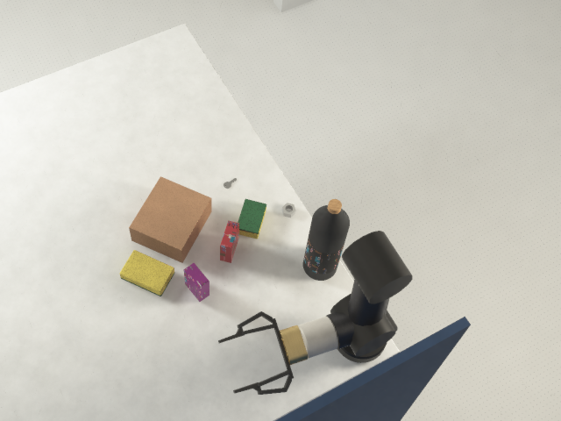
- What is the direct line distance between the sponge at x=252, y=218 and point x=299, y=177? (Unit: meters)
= 0.93
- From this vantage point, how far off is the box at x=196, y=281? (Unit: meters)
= 1.95
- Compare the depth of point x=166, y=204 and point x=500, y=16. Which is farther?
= point x=500, y=16
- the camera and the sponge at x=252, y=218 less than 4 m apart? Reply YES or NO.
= YES.
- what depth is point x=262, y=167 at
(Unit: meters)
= 2.22
